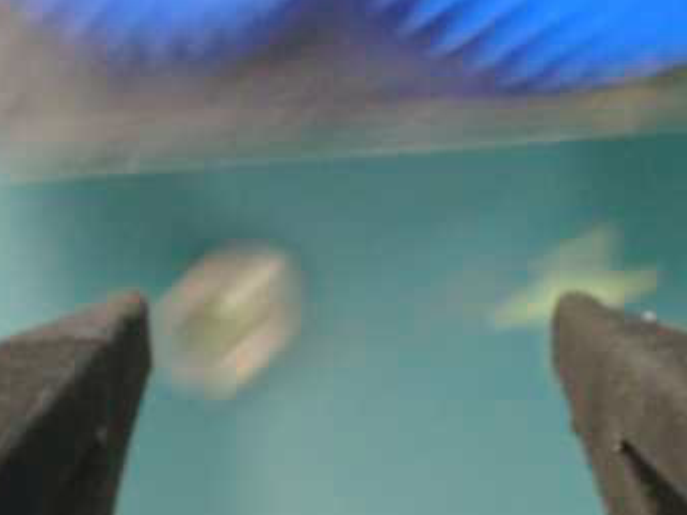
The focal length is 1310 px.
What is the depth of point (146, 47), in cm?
22.3
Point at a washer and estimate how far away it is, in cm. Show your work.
Location: (227, 316)
Opposite edges: (170, 371), (289, 261)
Size in the image = sqrt((289 - 170)^2 + (371 - 261)^2) = 162 px
Real size ≈ 3.1 cm
Distance from the camera = focal length * real size / size in the image = 1310 * 3.1 / 162 = 25.1 cm
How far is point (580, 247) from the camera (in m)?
0.25
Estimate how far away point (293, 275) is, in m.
0.25
